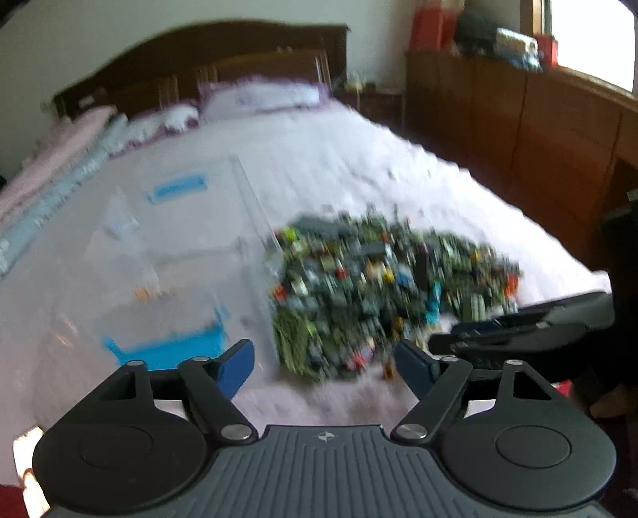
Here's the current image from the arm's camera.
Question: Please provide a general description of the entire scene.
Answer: The photograph shows a bedroom with a pale-covered bed, a dark wooden headboard and pillows at the far end. A heap of small, mostly green pieces lies on the bed beside a clear plastic container with blue parts. A dark gripper extends into the foreground, and wooden furniture stands along the right side near a bright window.

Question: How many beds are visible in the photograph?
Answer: One bed

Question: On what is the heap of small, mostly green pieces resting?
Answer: On the bed

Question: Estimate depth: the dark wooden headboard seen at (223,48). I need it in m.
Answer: 1.43

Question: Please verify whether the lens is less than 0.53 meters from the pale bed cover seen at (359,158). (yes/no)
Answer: No.

